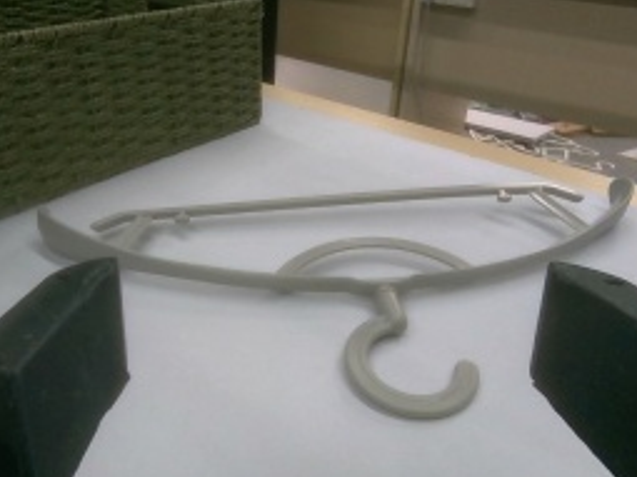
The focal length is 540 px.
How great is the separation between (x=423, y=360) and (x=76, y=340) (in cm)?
22.3

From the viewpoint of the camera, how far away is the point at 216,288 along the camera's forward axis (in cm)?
31.8

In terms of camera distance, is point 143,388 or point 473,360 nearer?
point 143,388

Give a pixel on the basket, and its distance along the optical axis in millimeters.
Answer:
(3, 88), 344 millimeters

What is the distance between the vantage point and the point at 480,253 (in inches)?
14.29

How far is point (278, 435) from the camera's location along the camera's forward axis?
23.1cm

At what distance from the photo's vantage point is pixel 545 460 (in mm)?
228

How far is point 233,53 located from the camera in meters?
0.492

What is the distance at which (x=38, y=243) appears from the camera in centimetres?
35.0

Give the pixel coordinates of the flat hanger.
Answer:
(375, 278)

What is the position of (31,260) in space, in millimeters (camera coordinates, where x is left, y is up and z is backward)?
(182, -14, -331)

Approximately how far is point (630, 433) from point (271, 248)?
0.287 m

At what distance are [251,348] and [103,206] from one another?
19.1cm

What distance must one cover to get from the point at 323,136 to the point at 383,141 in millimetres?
57

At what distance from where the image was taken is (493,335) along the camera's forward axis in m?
0.294

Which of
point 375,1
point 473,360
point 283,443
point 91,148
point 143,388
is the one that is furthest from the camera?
point 375,1

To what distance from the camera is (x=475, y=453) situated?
230mm

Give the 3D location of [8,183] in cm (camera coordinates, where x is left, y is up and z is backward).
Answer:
(21.8, 3.9, -36.7)

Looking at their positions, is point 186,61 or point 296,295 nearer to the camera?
point 296,295
